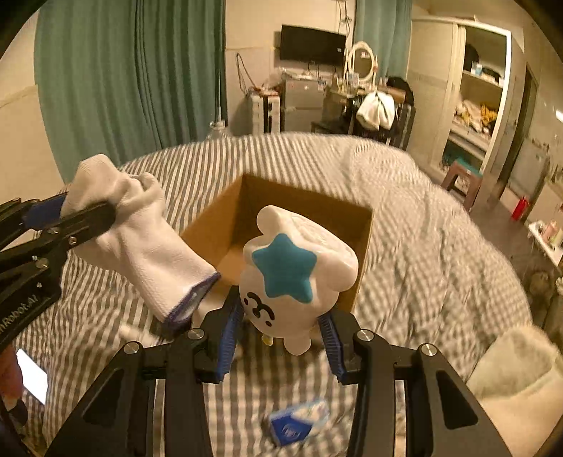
**Question:** Which of the white plush toy located at (x=299, y=274) and the bedspread located at (x=424, y=245) is at the greater distance from the camera?
**Answer:** the bedspread

**Question:** Find the distance between the bedspread located at (x=424, y=245) and point (x=151, y=75).
**Answer:** Just about 264.6 centimetres.

**Question:** What's the range from the camera to point (x=426, y=75)?
**Answer:** 179.5 centimetres.

